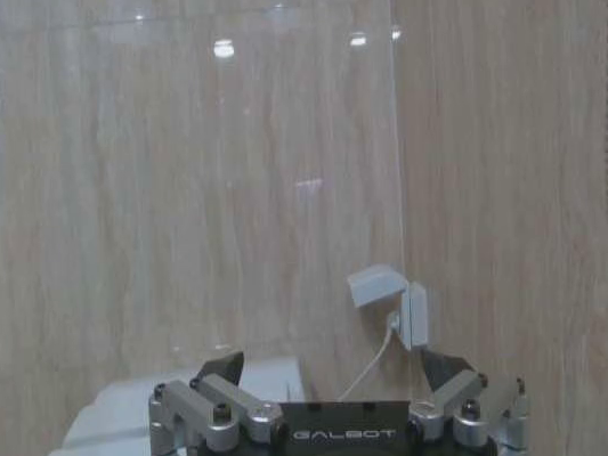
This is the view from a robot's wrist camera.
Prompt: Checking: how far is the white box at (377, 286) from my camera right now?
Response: 0.756 m.

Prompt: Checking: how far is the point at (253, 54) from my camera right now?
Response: 0.883 m.

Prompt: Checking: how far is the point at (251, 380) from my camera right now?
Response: 0.687 m.

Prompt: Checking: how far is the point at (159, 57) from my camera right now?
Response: 0.882 m.

